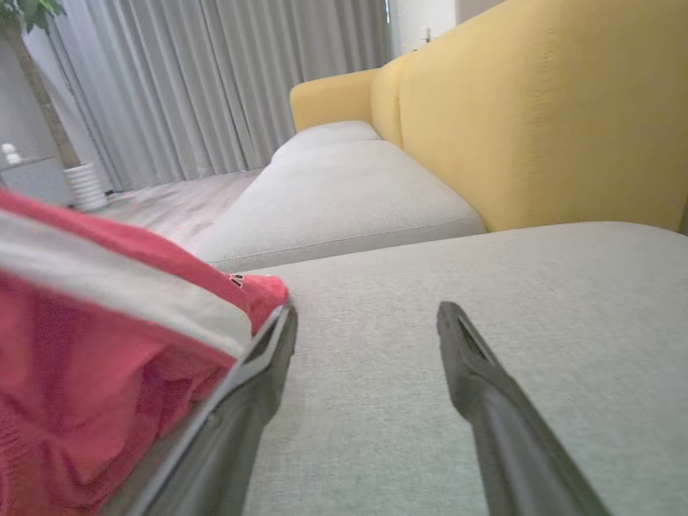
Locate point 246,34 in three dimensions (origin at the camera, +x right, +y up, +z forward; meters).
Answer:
(-0.860, 1.968, 3.295)

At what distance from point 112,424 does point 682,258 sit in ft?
1.609

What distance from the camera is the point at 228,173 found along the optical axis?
146.18 inches

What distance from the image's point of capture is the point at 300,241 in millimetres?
639

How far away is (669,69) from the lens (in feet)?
1.563

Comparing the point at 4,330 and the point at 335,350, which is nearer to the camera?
the point at 4,330

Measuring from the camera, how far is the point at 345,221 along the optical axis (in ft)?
2.160

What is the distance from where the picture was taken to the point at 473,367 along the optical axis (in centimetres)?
7.8

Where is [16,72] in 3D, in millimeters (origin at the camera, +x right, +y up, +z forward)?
(-2544, 1445, 2849)

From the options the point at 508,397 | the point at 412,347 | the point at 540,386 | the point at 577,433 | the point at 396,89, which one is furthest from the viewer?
the point at 396,89

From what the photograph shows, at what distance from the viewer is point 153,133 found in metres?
3.577

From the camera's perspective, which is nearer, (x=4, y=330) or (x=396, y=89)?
(x=4, y=330)

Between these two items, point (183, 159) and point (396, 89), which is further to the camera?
point (183, 159)

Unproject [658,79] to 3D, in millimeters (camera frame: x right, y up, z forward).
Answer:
(444, 255, 481)

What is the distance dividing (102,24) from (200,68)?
0.869 m

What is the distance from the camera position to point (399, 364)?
0.243 m

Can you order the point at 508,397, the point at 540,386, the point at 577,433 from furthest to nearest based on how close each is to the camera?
the point at 540,386
the point at 577,433
the point at 508,397

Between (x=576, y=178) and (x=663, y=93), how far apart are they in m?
0.159

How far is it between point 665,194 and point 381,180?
529 millimetres

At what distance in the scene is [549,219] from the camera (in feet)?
1.876

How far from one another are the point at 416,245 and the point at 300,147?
143.4 cm

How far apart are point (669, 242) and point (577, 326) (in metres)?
0.241

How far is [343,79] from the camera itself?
2.768 metres
